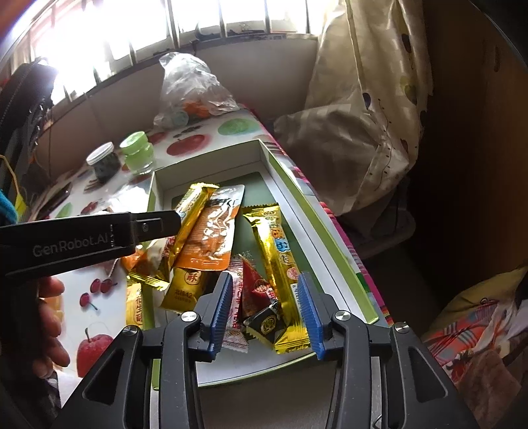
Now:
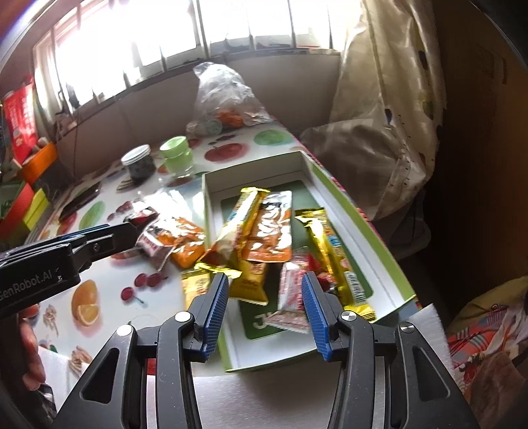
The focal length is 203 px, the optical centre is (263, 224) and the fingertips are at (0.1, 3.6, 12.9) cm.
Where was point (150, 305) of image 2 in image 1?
[102, 312]
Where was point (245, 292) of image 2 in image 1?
[179, 304]
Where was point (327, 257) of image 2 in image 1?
[272, 266]
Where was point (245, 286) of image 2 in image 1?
[179, 298]
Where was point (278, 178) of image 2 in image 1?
[234, 170]
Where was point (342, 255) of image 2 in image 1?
[290, 263]
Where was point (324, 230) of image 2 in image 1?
[271, 231]
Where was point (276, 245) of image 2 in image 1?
[216, 250]
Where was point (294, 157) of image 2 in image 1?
[252, 147]
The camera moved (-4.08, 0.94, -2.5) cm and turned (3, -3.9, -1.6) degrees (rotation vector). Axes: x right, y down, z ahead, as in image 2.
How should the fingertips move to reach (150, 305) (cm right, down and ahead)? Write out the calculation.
Same point in image 1: (102, 312)
Lens distortion: too large to triangulate
Depth ≈ 17.9 cm
Right of the camera ≈ -11.9 cm
Down from the camera ≈ 8.5 cm
From the fingertips = (right, down, depth) - fingertips = (-11.9, 8.5, 17.9) - (0.1, 3.6, 12.9) = (-12.0, 4.9, 5.0) cm
Between the fingers? no
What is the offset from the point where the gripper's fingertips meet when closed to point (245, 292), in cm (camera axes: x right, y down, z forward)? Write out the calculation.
Same point in image 1: (179, 304)
Lens distortion: too large to triangulate
Depth ≈ 16.2 cm
Right of the camera ≈ -1.5 cm
Down from the camera ≈ 5.6 cm
From the fingertips = (right, down, depth) - fingertips = (-1.5, 5.6, 16.2) - (0.1, 3.6, 12.9) = (-1.6, 2.0, 3.3) cm
Between the fingers? no
